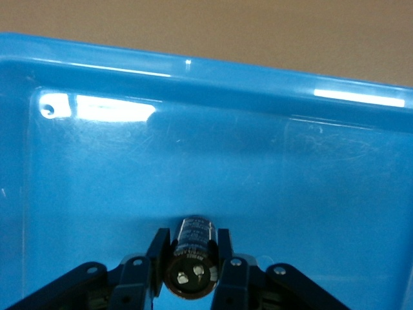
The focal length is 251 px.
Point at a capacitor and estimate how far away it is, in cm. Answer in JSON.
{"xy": [194, 259], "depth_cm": 12.9}
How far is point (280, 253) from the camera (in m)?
0.184
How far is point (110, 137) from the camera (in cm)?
16.6
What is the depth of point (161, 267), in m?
0.134
